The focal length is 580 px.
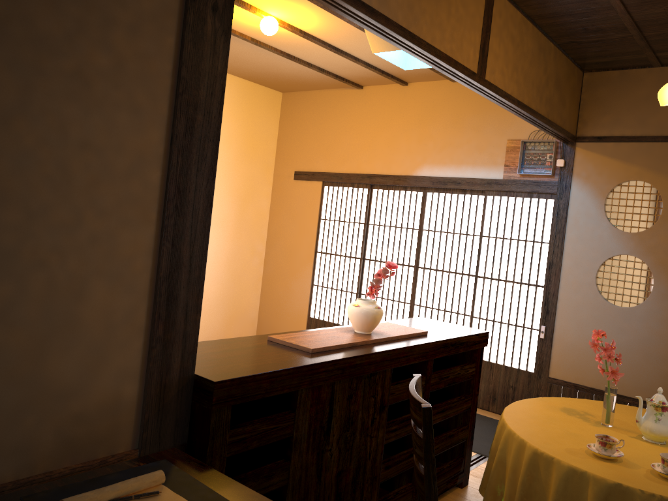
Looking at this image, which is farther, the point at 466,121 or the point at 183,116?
the point at 466,121

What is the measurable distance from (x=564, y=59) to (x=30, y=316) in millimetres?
4249

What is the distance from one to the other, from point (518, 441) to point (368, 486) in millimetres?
728

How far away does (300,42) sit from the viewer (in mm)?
5018

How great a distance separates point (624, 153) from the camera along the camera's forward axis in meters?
4.65

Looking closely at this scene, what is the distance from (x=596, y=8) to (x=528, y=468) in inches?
110

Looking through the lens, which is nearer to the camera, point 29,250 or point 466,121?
point 29,250

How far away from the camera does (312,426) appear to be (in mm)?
2353

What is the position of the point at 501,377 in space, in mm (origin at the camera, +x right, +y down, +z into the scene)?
(1503, 1290, 5194)

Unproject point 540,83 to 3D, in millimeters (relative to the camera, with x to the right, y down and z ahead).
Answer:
(1485, -1079, 4160)

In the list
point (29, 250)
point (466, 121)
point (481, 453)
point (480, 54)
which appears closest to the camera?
point (29, 250)

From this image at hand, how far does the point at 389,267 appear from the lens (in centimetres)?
312

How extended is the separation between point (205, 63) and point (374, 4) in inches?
40.0

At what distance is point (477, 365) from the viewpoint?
11.7 feet

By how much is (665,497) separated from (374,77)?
466 centimetres

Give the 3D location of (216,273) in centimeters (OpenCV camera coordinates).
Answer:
(-133, 45, 657)

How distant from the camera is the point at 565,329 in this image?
4.86 m

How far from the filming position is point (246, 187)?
6.80m

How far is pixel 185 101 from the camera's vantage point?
1827mm

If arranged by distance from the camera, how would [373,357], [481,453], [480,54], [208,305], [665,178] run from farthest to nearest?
1. [208,305]
2. [665,178]
3. [481,453]
4. [480,54]
5. [373,357]

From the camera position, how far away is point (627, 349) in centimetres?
456

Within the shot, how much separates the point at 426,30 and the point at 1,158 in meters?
2.12

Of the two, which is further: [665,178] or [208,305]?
[208,305]
